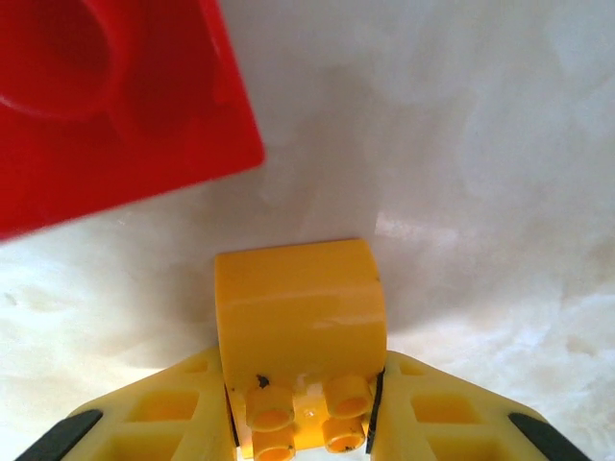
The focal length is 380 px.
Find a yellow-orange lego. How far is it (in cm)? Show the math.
Pixel: (300, 309)
Opposite edges: (222, 360), (385, 343)
Size in the image = sqrt((385 - 222)^2 + (360 - 343)^2) = 164 px
True size ≈ 3.2 cm
Distance = focal length * true size / size in the image = 380 * 3.2 / 164 = 7.4 cm
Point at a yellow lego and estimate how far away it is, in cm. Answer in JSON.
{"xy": [302, 375], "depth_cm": 7.4}
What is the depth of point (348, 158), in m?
0.07
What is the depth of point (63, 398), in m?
0.09
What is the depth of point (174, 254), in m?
0.07
